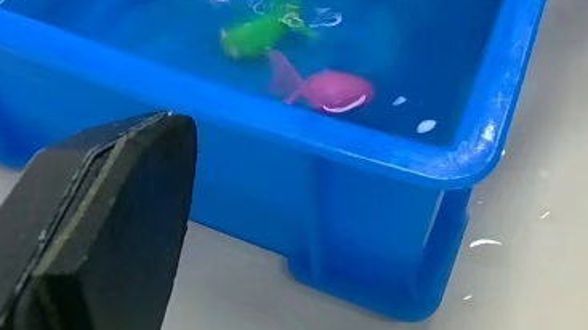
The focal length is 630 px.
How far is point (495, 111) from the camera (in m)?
0.142
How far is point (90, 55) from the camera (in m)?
0.142
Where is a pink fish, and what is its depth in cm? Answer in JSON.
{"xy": [334, 92], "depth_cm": 21.4}
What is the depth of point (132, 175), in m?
0.069
